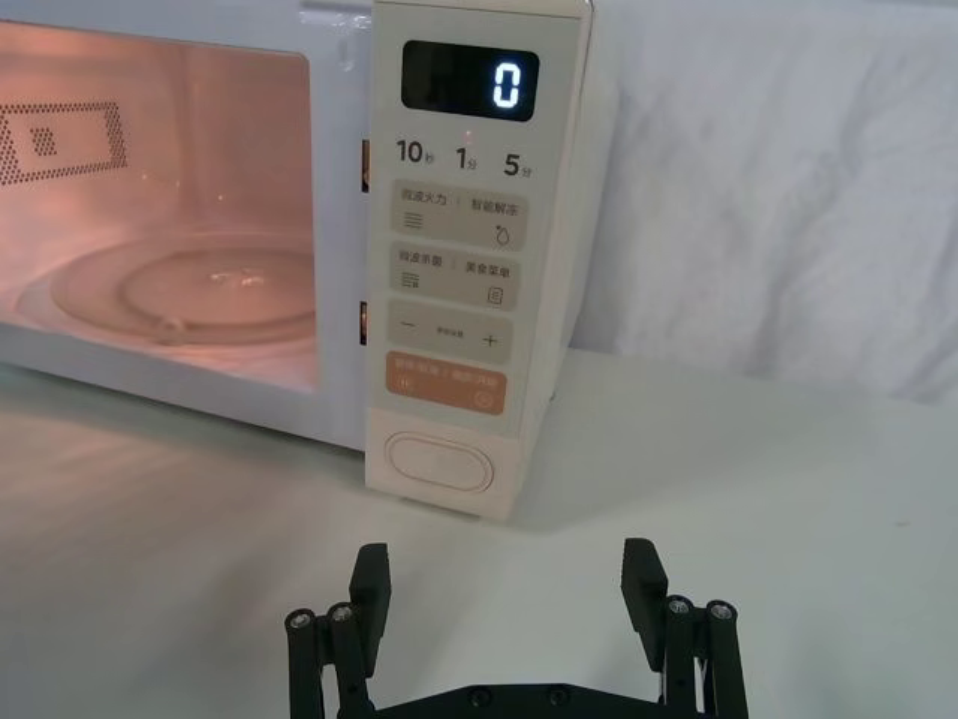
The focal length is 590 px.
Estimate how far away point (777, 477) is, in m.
0.39
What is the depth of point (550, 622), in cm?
27.0
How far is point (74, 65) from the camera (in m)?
0.45
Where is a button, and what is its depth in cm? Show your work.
Location: (424, 457)
Endpoints: (386, 448), (491, 475)
Size in the image = √((491 − 386)² + (475 − 448)²) = 108 px
Physical size ≈ 5.5 cm
Distance = focal length × physical size / size in the image = 590 × 5.5 / 108 = 30.0 cm
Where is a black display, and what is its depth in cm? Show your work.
Location: (446, 78)
Endpoints: (404, 74), (536, 87)
Size in the image = √((536 − 404)² + (87 − 74)²) = 133 px
Physical size ≈ 5.1 cm
Distance = focal length × physical size / size in the image = 590 × 5.1 / 133 = 22.6 cm
